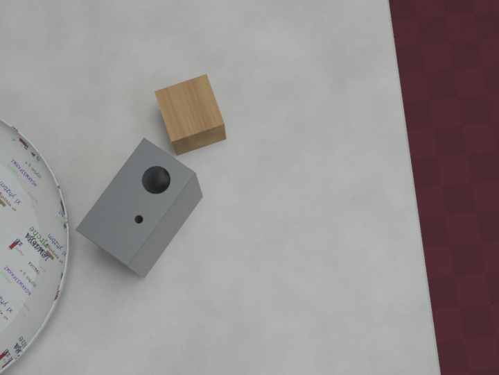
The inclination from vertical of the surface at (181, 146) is 0°.
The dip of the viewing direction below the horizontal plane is 78°.
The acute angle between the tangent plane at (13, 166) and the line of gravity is 68°.
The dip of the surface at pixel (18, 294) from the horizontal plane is 0°.
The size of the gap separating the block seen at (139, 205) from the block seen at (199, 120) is 0.014 metres.
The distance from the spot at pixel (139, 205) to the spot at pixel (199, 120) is 0.087 metres.
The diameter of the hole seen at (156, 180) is 0.019 metres.
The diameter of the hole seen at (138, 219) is 0.006 metres.
